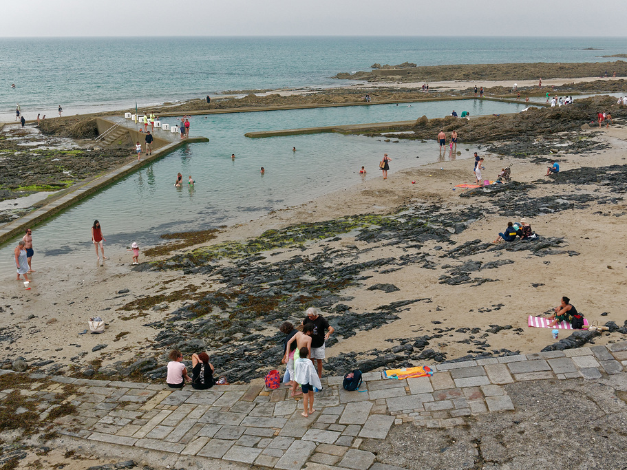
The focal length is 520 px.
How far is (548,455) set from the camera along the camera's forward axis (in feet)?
21.9

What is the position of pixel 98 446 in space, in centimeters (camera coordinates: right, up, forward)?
(-324, -320, 777)

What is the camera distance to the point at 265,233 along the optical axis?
1931 cm

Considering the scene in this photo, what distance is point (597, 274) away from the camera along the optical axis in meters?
12.5

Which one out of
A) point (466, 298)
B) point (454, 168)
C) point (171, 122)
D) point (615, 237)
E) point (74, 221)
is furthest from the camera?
point (171, 122)

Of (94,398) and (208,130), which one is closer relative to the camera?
(94,398)

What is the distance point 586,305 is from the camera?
10.8 meters

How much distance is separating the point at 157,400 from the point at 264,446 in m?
2.53

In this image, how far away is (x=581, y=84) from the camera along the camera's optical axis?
65.9 m

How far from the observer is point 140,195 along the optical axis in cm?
2531

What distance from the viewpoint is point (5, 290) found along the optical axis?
592 inches

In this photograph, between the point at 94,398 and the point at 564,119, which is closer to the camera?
the point at 94,398

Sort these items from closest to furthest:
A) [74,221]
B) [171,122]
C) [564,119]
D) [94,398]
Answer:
1. [94,398]
2. [74,221]
3. [564,119]
4. [171,122]

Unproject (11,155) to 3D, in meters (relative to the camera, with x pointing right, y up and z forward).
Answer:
(-19.69, 5.20, 33.50)

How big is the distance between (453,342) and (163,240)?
41.1 feet

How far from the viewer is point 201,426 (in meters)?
8.07

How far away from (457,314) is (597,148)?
71.7ft

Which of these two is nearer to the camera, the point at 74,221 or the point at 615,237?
the point at 615,237

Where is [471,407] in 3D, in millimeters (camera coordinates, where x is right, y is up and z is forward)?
(2335, -2560, 7695)

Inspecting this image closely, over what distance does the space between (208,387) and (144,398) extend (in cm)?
111

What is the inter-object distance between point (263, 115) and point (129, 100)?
3002cm

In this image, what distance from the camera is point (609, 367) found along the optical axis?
8.31m

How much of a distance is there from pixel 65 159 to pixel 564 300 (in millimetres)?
30514
